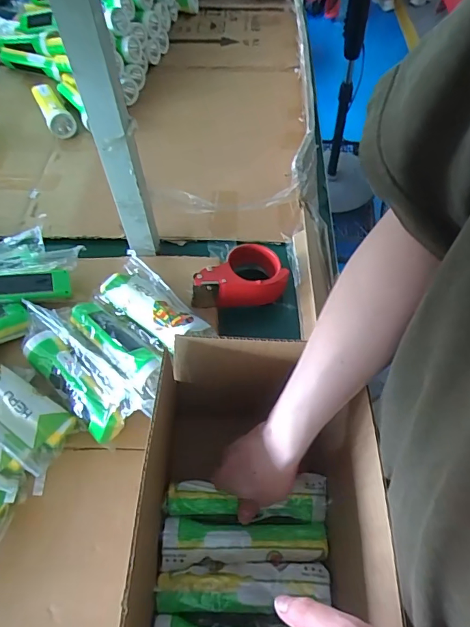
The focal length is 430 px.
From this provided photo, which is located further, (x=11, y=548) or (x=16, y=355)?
(x=16, y=355)

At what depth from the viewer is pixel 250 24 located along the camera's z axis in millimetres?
1128

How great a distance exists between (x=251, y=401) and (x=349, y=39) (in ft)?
3.649

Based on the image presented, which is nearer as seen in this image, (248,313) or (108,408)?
(108,408)

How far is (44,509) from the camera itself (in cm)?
48.4

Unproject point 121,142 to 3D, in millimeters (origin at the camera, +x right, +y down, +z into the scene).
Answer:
(-140, -211, 531)

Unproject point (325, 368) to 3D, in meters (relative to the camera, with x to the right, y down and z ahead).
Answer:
(0.071, 0.043, 0.338)

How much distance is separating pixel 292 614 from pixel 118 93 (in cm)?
53.2

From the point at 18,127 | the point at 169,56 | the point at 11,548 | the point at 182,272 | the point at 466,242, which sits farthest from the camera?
the point at 169,56

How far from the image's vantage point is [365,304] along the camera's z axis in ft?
1.052

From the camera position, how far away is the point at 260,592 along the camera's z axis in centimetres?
40.4

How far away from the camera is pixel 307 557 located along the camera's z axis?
431mm

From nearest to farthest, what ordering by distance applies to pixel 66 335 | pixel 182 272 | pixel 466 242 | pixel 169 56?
pixel 466 242, pixel 66 335, pixel 182 272, pixel 169 56

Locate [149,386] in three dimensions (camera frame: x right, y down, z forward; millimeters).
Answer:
(-105, 91, 532)

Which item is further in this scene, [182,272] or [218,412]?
[182,272]

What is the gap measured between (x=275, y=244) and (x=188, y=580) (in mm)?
494

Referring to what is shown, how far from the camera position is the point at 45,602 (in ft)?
1.465

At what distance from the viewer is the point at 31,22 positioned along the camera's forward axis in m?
1.021

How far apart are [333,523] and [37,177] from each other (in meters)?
0.778

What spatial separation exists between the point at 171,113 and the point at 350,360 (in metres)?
0.834

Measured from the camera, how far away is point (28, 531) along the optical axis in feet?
1.557

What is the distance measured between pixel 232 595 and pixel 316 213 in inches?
20.84

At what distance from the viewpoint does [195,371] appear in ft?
1.459
